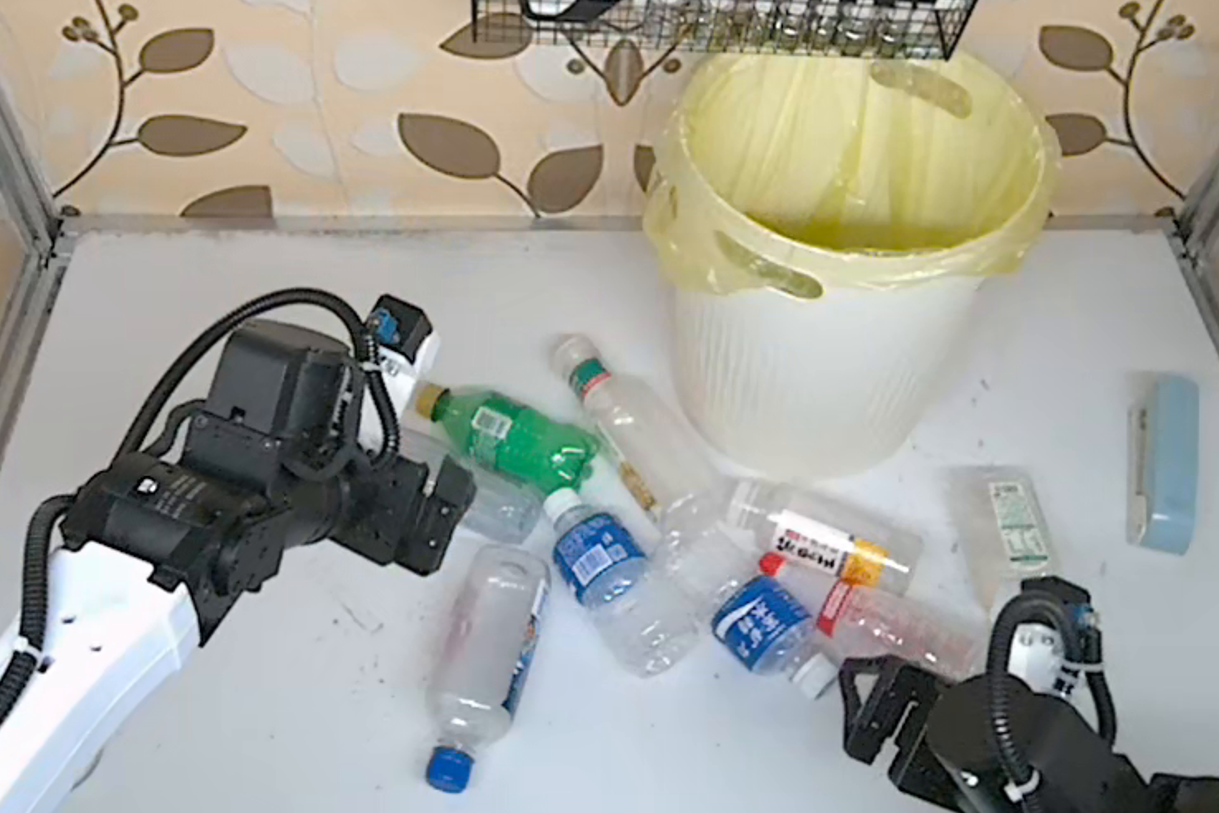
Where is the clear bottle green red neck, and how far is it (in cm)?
(638, 437), 102.6 cm
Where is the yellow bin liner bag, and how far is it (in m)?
(805, 175), 1.060 m
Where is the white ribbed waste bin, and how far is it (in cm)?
(820, 387), 92.9 cm
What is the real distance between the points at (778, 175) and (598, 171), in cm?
21.7
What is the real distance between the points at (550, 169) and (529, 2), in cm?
33.2
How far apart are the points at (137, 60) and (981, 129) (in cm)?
73.7
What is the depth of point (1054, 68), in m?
1.114
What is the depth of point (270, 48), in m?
1.094
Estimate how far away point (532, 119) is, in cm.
115.5
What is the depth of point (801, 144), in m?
1.032
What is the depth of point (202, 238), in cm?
122.6
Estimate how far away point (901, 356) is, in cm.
90.0
